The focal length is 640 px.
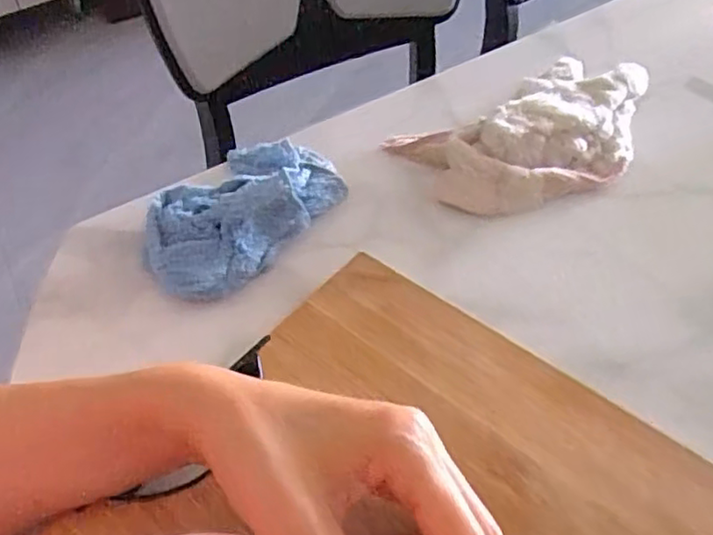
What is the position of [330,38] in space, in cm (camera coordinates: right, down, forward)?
(-3.6, -30.1, 81.9)

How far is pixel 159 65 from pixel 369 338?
2.072 meters

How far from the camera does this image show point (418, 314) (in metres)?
0.360

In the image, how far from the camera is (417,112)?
0.548m

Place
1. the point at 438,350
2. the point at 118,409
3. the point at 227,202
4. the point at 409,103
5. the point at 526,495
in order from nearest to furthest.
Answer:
the point at 118,409
the point at 526,495
the point at 438,350
the point at 227,202
the point at 409,103

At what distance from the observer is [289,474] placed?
0.762ft

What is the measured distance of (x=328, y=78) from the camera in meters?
0.831

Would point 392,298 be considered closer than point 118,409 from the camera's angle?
No

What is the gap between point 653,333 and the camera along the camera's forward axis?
387mm

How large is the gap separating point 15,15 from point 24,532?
221.1 centimetres

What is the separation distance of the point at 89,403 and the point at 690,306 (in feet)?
1.078

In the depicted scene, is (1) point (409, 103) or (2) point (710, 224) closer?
(2) point (710, 224)

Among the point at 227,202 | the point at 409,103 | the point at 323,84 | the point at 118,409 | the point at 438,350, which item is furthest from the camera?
the point at 323,84

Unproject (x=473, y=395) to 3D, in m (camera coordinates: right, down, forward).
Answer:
(0.054, 0.061, 0.332)

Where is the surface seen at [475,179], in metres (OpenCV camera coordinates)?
(0.077, -0.061, 0.447)

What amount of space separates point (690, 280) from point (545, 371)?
0.127m

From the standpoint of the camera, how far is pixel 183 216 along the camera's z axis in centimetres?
40.8

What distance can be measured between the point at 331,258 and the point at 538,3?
653 mm

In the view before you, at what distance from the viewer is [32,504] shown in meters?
0.278

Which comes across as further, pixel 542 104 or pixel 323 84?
pixel 323 84

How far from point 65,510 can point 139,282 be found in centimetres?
16.3

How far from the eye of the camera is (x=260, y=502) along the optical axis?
9.08 inches

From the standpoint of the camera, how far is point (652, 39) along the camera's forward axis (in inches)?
23.57
